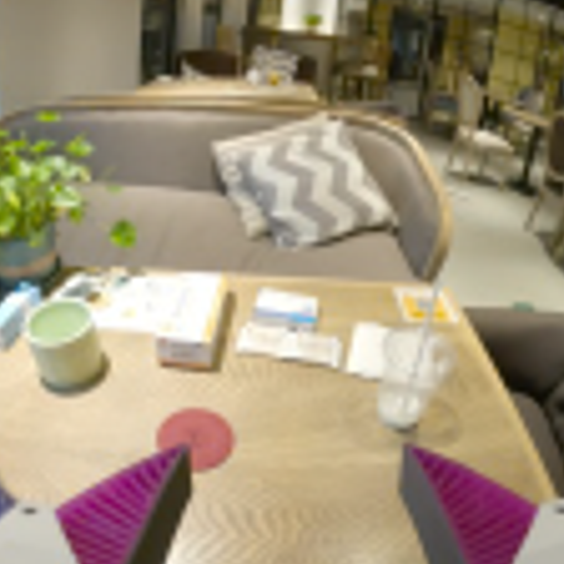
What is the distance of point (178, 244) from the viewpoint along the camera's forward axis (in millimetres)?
1298

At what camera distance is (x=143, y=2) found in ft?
10.709

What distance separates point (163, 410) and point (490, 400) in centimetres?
45.1

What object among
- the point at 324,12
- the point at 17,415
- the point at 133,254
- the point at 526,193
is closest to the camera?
the point at 17,415

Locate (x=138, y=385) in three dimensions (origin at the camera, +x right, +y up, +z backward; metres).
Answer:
(-0.189, -0.135, -0.546)

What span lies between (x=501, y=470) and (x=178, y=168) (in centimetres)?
148.1

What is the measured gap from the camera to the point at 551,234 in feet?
9.879

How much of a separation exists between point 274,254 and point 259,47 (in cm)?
331.0

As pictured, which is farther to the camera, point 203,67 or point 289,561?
point 203,67

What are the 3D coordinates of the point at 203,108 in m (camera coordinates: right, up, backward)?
(-0.296, 0.648, -1.540)

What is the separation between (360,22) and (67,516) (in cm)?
653.3

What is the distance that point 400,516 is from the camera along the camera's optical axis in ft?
1.356

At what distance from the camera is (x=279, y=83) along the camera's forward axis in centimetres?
321.5

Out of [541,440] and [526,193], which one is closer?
[541,440]

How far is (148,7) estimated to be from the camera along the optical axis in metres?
3.418

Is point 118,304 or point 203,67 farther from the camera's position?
point 203,67

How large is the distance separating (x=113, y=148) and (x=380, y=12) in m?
5.329

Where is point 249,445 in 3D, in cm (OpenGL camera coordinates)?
(-3.9, -18.9, -48.5)

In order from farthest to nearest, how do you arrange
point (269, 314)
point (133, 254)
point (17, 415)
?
point (133, 254) > point (269, 314) > point (17, 415)

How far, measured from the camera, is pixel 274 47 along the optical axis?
13.755 ft

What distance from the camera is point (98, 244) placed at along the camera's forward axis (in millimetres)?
1257

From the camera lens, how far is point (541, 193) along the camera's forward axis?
2896 millimetres

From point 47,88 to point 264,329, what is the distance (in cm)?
221.9
